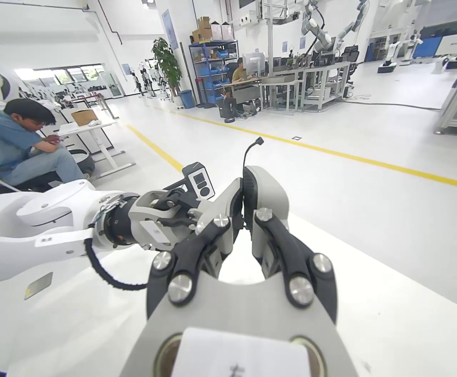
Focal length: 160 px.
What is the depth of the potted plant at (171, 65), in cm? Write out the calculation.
True size ~ 51.1 cm
Endpoints: (161, 70), (178, 63)
Size in the image = sqrt((178 - 161)**2 + (70 - 63)**2) = 18 px
Distance from the camera = focal length * true size / size in the image = 160 * 51.1 / 18 = 454.2 cm
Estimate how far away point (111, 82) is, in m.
5.43
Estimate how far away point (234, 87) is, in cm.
386.7
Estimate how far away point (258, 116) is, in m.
3.71
